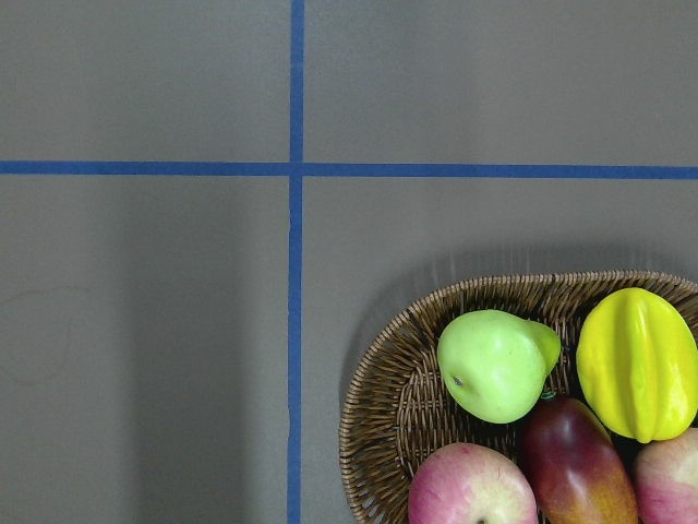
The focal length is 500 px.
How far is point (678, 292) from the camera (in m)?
0.35
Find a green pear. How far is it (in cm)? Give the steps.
Location: (497, 355)
Opposite edges: (441, 337), (542, 386)
Apparent size = √((542 − 441)² + (386 − 337)²) = 112 px
Actual size ≈ 7.1 cm
Depth = focal length × actual size ÷ apparent size = 500 × 7.1 ÷ 112 = 31.7 cm
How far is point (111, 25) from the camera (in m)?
0.38
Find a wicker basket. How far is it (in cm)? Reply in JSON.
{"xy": [400, 415], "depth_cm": 37.5}
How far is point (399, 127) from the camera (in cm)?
38.6
